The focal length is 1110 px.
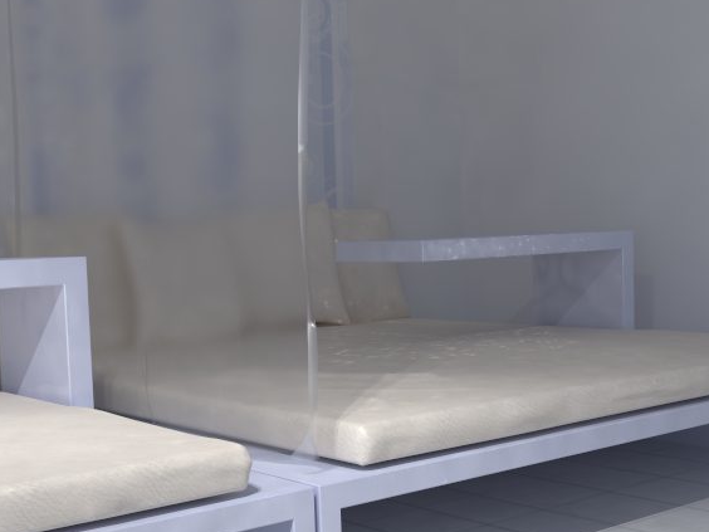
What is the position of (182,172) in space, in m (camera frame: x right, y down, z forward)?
(-0.38, -0.21, 2.47)

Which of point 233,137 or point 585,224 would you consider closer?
point 233,137

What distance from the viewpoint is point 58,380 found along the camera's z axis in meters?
2.71

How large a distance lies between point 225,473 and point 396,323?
8.53 ft

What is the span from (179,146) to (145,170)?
0.44ft

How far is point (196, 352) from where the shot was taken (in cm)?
242

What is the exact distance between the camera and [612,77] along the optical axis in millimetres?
4684

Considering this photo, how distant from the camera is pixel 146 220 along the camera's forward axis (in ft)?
8.39

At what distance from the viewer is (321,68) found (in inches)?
198

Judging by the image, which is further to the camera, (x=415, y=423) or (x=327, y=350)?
(x=327, y=350)

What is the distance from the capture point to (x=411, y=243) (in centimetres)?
349

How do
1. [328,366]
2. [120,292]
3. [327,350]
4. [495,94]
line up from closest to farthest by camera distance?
[120,292] → [328,366] → [327,350] → [495,94]

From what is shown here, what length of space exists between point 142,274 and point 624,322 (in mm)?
2137

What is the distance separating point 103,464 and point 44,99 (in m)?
1.35

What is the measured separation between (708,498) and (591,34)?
2233 mm

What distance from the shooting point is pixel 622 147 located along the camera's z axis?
4.66m

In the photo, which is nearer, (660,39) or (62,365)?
(62,365)

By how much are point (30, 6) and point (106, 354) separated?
0.97 meters

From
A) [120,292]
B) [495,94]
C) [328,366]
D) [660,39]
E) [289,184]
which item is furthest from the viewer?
[495,94]

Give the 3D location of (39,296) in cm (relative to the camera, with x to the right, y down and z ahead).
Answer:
(-80, 8, 276)

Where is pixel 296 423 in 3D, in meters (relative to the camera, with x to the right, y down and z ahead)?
(-0.12, 0.33, 2.29)

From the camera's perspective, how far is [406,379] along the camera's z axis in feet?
9.18

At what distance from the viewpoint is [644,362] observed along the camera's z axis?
10.2ft
